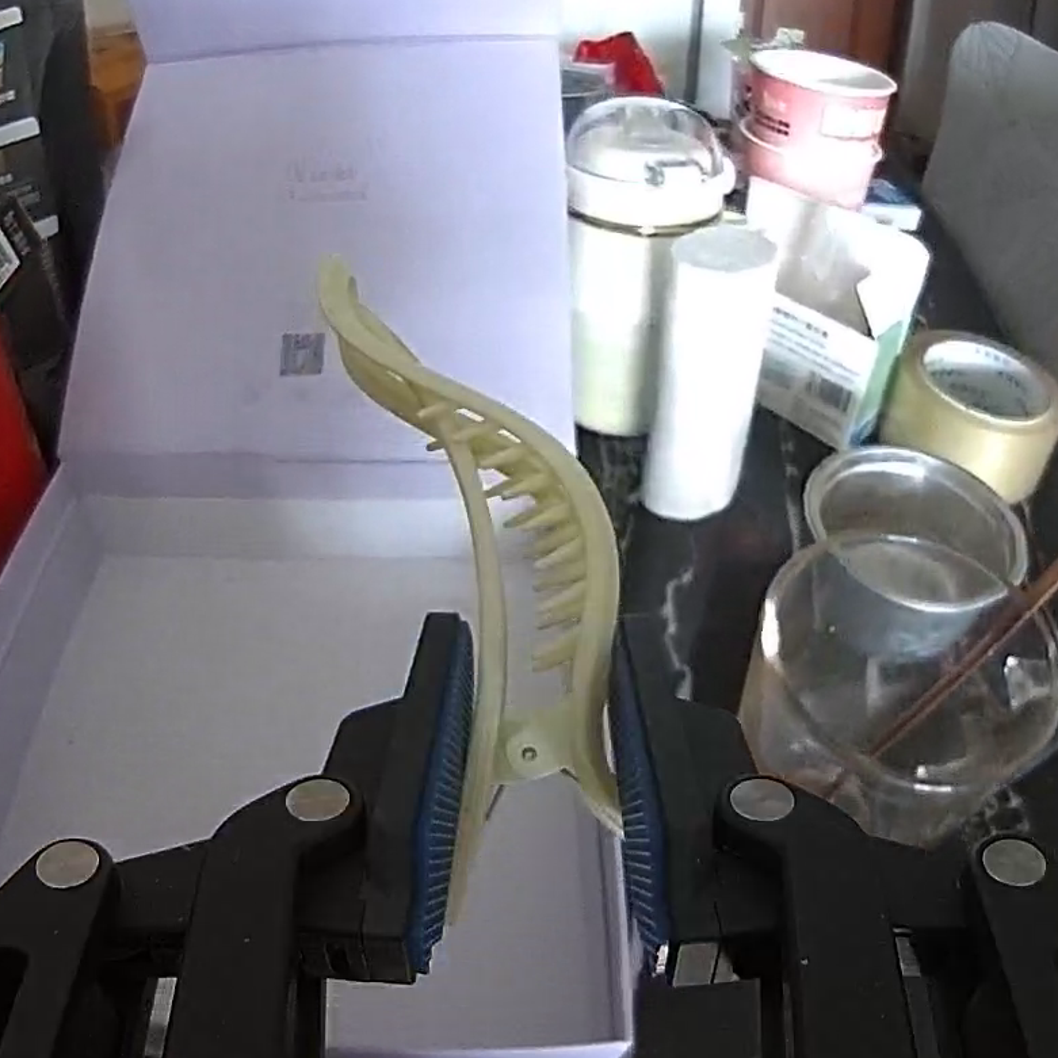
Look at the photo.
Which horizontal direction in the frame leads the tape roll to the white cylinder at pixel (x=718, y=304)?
left
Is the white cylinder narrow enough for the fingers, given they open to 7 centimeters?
yes
